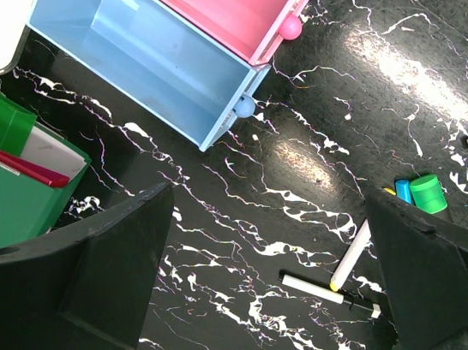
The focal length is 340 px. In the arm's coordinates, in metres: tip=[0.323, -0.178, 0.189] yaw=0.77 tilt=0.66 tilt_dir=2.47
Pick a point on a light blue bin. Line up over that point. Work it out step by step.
Light blue bin: pixel (90, 9)
Where the gripper would land: (290, 129)
Offset right in the picture ~ -0.184 m
Offset up in the picture ~ 0.106 m
Picture right, in the arm's axes = (cos(yaw), sin(yaw)) = (cos(0.77), sin(0.77)) = (0.718, 0.696)
Picture up, in the arm's axes = (-sin(yaw), cos(yaw)) = (-0.696, 0.718)
Move = offset right * picture right + offset up * picture up = -0.184 * (0.718, 0.696) + 0.106 * (-0.696, 0.718) = (-0.206, -0.052) m
New position = tip + move = (0.323, -0.178) + (-0.206, -0.052) = (0.117, -0.230) m
Length of the move = sqrt((-0.206)**2 + (-0.052)**2) = 0.212 m
Lined up already (within 0.02 m)? 0.212 >= 0.02, so no
